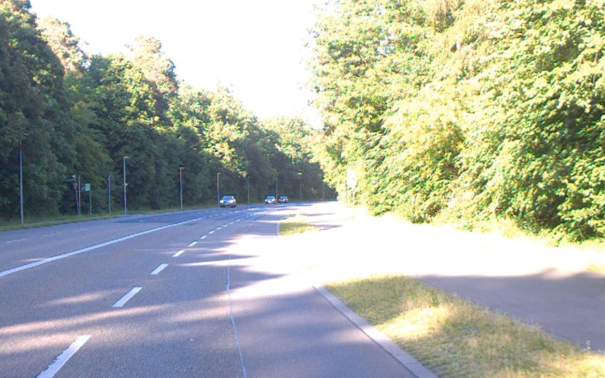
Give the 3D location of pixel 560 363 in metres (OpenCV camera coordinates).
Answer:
(2.33, 1.51, 9.21)

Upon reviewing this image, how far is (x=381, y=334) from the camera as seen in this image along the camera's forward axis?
11.7m

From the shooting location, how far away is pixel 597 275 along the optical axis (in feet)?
62.8

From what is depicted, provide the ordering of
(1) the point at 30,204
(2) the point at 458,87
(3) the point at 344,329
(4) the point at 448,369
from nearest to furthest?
1. (4) the point at 448,369
2. (3) the point at 344,329
3. (2) the point at 458,87
4. (1) the point at 30,204

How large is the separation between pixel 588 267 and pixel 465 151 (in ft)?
58.3

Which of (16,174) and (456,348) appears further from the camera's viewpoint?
(16,174)

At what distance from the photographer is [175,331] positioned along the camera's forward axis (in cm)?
1141

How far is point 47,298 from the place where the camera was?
47.9 feet

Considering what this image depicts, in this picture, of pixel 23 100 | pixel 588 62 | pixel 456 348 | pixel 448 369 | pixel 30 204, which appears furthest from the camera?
pixel 30 204

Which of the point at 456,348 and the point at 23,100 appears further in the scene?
the point at 23,100

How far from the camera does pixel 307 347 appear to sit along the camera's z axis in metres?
10.3

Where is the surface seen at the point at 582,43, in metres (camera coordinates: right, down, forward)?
(5.66, -2.83, 20.72)

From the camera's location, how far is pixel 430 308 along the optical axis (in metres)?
13.7

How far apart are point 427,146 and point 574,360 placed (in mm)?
36849

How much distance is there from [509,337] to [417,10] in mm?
44100

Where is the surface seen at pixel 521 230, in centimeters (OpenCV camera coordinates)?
(689, 124, 3209)

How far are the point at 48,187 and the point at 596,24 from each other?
52343 millimetres

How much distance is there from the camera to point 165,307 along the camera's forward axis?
13.6 meters

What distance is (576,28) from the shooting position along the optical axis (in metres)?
20.3

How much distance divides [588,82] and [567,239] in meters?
4.86

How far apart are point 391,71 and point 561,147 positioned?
29.8 m

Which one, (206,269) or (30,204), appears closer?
(206,269)

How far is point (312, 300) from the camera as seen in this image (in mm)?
15172
